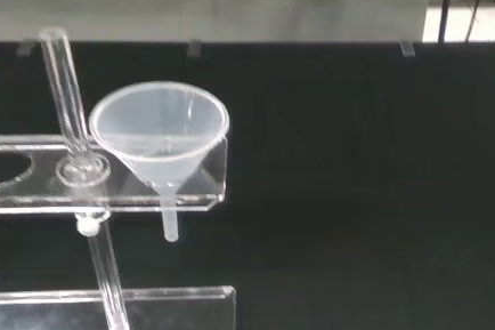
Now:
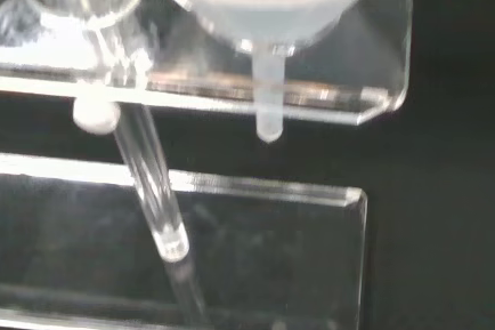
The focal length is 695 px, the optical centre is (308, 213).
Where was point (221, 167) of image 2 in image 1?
[148, 284]
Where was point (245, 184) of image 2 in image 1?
[162, 292]
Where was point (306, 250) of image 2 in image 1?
[201, 323]
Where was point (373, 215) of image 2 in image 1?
[240, 301]
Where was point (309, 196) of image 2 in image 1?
[201, 295]
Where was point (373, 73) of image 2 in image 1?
[210, 189]
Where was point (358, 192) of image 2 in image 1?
[230, 288]
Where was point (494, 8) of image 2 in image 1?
[306, 185]
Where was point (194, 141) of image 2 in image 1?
[128, 273]
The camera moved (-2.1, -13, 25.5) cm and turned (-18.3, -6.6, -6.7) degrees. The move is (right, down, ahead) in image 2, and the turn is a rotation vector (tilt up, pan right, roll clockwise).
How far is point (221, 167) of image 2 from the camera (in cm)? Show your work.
Match in image 1: (148, 284)
Lens distortion: small
Corrected for the turn = (148, 284) rotated by (18.3, 6.6, 6.7) degrees = (234, 46)
Disparity in y = 46 - 167 = -121 px
Pixels from centre = 46 - 213 = -167 px
Depth = (focal length * move down - pixels from centre * move ahead) / disparity = (695 * (-13) - (-167) * 25.5) / (-121) = (-9035 - (-4258.5)) / (-121) = -4776.5 / (-121) = 39.5 cm
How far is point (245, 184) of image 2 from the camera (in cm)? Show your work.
Match in image 1: (162, 292)
Lens distortion: small
Corrected for the turn = (162, 292) rotated by (18.3, 6.6, 6.7) degrees = (247, 55)
Disparity in y = 55 - 184 = -129 px
Pixels from centre = 55 - 213 = -158 px
Depth = (focal length * move down - pixels from centre * move ahead) / disparity = (695 * (-13) - (-158) * 25.5) / (-129) = (-9035 - (-4029)) / (-129) = -5006 / (-129) = 38.8 cm
